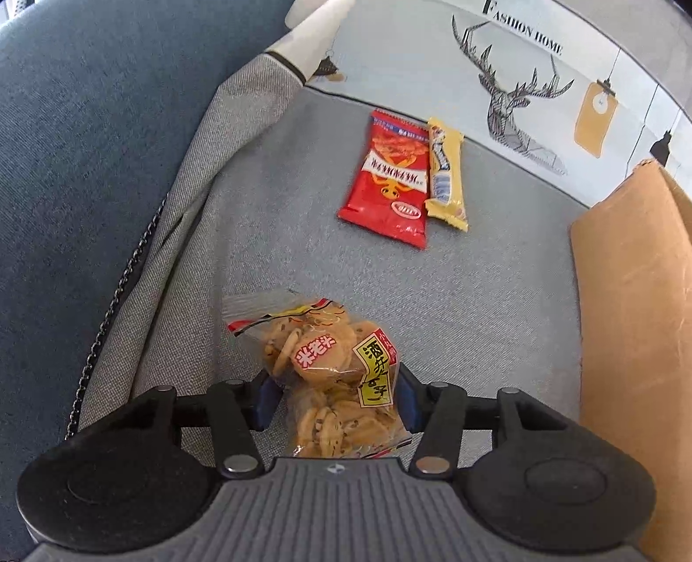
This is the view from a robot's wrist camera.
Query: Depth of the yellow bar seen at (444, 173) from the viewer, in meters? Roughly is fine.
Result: ~0.25m
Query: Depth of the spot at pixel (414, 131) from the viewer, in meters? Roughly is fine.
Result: ~0.29m
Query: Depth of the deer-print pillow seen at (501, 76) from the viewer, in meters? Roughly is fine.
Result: ~0.35m
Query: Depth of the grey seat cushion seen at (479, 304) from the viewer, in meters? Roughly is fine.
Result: ~0.23m
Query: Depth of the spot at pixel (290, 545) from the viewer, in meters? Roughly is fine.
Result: ~0.04m
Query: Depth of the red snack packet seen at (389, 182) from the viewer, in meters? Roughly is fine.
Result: ~0.25m
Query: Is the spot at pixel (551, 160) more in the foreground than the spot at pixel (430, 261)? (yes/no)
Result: no
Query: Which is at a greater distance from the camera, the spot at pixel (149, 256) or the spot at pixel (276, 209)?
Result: the spot at pixel (276, 209)
